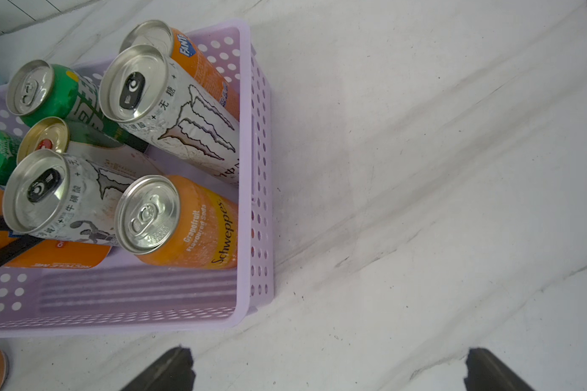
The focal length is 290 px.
* **end effector tip to the lilac basket at (126, 295) distance:** 32.7 centimeters.
* **lateral correction for the orange can at (174, 221):** Left.
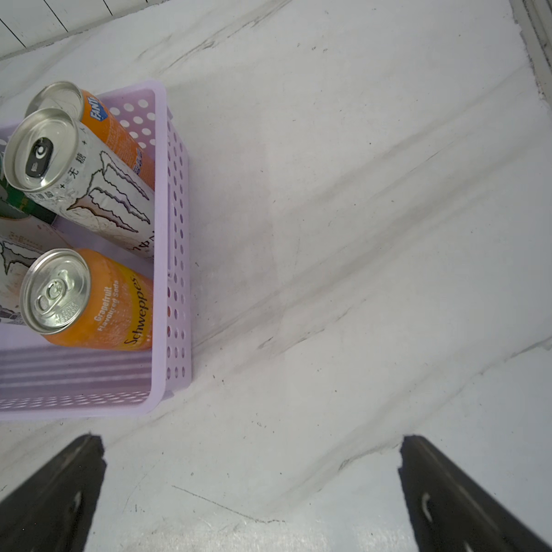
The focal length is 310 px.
* **end effector tip to the slim can at (62, 165) distance:** 18.4 centimeters.
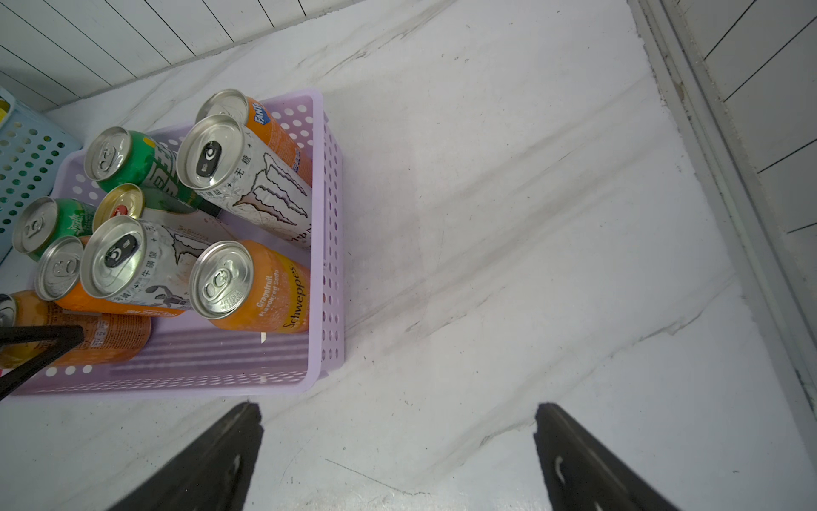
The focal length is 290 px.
* **end effector tip to the lilac basket at (194, 359) distance:** 33.1 centimeters.
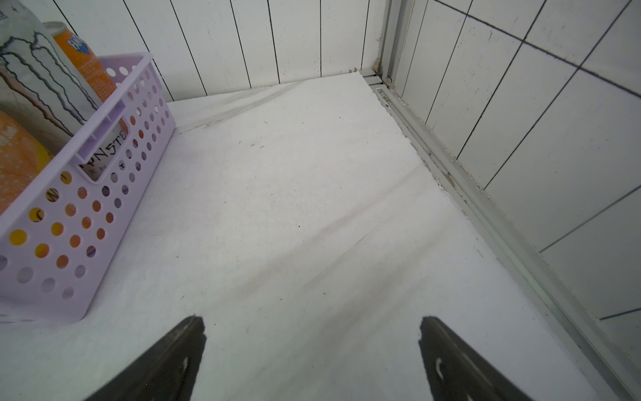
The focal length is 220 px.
* **end effector tip to the lilac basket at (50, 286) distance:** 18.0 centimeters.
